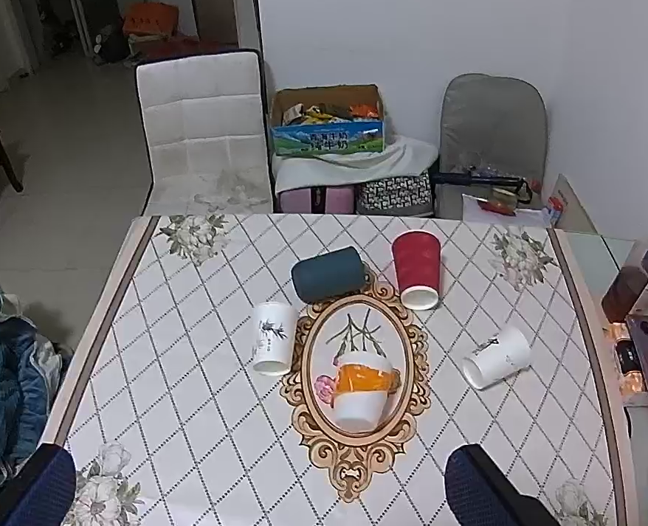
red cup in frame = yep
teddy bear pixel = can't see any teddy bear
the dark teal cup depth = 69.7 cm
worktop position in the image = (226, 522)
